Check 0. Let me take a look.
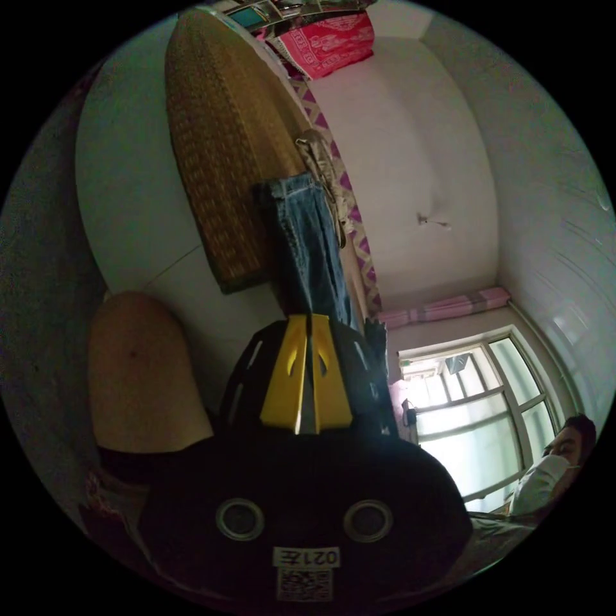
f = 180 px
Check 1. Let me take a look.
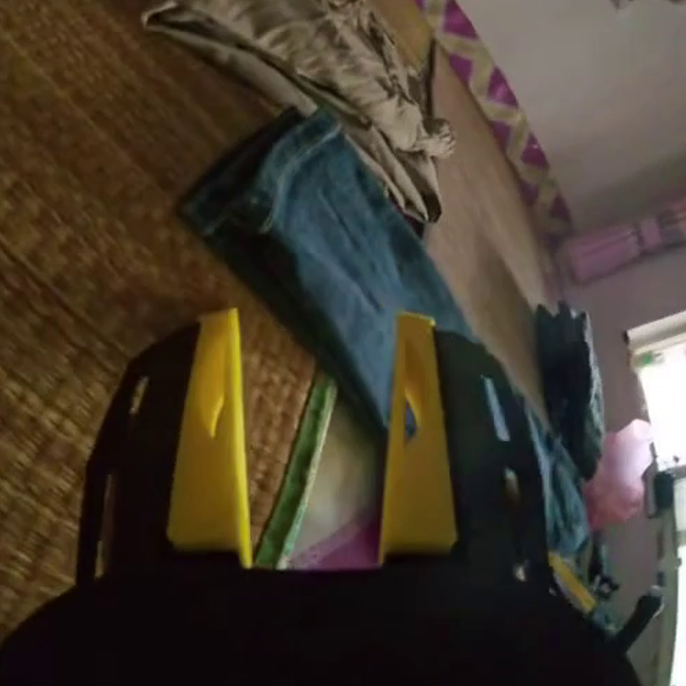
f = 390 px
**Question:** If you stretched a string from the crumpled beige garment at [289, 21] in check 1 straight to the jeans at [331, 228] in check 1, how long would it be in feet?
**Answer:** As the crow flies, the crumpled beige garment at [289, 21] in check 1 to the jeans at [331, 228] in check 1 is 0.7 feet.

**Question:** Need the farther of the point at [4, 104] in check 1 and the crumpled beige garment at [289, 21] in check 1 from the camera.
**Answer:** Comparing how far the point at [4, 104] in check 1 and the crumpled beige garment at [289, 21] in check 1 are from the camera, the farther is the crumpled beige garment at [289, 21] in check 1.

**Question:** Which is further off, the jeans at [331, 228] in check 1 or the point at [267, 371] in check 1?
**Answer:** For the jeans at [331, 228] in check 1 versus the point at [267, 371] in check 1, the deeper object is the jeans at [331, 228] in check 1.

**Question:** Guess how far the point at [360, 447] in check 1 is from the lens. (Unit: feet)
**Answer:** The estimated depth of the point at [360, 447] in check 1 from the camera is 1.2 feet.

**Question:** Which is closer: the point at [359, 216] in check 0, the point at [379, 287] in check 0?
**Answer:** Out of the point at [359, 216] in check 0 and the point at [379, 287] in check 0, closest to the camera is the point at [359, 216] in check 0.

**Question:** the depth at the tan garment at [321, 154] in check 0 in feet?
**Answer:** The range from the camera to the tan garment at [321, 154] in check 0 is 1.3 feet.

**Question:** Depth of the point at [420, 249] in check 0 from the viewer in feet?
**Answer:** Seen from the camera, the point at [420, 249] in check 0 lies at a depth of 7.0 feet.

